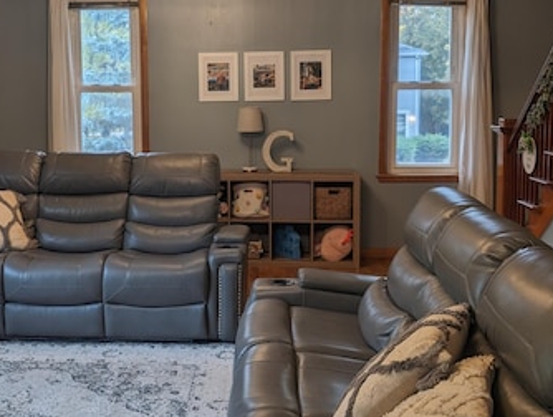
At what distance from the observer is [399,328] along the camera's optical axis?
8.80ft

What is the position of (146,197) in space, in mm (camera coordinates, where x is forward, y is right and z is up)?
(4584, -845, 71)

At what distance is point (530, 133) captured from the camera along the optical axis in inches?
168

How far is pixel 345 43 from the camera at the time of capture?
19.6ft

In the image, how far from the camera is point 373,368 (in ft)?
6.56

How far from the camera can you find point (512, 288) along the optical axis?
195 cm

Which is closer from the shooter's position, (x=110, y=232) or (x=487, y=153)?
(x=110, y=232)

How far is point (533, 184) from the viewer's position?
4414 millimetres

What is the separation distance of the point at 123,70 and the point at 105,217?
196 centimetres

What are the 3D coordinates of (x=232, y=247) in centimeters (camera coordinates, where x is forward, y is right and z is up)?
(421, -26, -23)

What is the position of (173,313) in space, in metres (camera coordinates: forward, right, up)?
(4.11, -0.60, -0.60)

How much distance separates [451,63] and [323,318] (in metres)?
3.54

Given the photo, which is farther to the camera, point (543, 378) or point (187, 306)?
point (187, 306)

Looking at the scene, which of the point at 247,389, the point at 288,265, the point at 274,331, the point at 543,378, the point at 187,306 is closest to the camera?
the point at 543,378

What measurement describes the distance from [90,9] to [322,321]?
154 inches

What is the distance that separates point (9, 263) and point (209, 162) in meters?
1.40

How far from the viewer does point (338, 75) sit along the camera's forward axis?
602 cm

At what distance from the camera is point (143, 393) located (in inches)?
137

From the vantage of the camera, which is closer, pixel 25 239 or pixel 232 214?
pixel 25 239

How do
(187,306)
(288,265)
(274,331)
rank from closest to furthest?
1. (274,331)
2. (187,306)
3. (288,265)

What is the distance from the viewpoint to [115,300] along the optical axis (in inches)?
161

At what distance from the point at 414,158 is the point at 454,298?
3.90 m

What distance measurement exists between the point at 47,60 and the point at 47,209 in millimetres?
1950
